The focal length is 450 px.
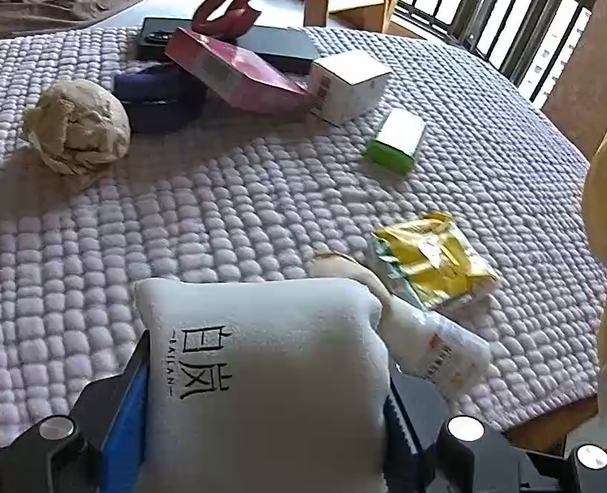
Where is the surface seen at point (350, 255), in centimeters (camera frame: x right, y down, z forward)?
(2.5, 0.5, 23.7)

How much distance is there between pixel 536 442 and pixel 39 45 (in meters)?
0.446

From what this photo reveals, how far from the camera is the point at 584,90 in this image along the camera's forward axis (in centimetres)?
105.5

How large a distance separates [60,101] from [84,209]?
0.058 meters

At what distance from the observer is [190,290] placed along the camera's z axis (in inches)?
4.34

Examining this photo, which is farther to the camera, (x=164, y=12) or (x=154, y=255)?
(x=164, y=12)

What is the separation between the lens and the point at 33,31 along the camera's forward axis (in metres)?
1.007

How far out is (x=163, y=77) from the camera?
0.819ft

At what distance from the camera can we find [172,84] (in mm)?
254

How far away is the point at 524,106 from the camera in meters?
0.450

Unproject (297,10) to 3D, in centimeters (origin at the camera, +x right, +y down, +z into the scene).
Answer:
(-0.5, -87.3, 151.7)

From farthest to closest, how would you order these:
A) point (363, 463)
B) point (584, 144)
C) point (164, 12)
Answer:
point (164, 12) → point (584, 144) → point (363, 463)

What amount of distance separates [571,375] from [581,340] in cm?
3.0

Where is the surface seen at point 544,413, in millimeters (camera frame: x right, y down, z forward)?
(129, 88, 204)

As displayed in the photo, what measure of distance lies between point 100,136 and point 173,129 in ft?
0.219

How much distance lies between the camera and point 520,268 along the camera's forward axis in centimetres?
26.6

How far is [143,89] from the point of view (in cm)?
24.2

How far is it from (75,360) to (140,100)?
15.7cm

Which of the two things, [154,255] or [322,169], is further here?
[322,169]

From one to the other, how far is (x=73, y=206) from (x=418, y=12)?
2224 mm

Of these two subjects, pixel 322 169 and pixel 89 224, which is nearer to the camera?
pixel 89 224

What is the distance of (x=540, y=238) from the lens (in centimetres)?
29.4

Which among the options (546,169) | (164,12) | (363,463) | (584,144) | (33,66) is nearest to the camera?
(363,463)
